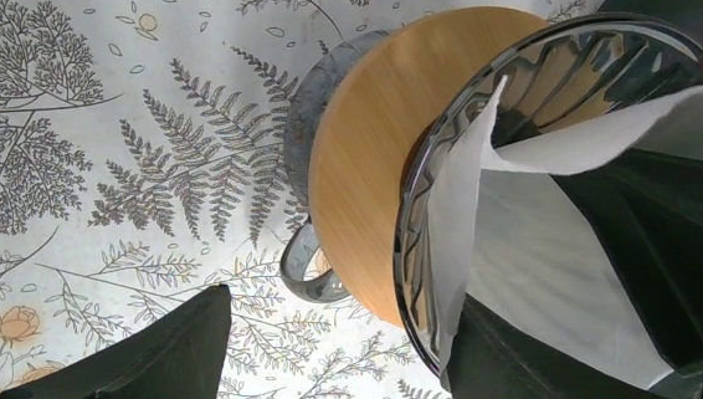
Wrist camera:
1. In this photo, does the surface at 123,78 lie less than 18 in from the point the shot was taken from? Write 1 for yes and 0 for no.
1
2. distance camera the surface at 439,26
Its depth is about 17.6 cm.
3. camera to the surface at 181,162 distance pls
Depth: 26.4 cm.
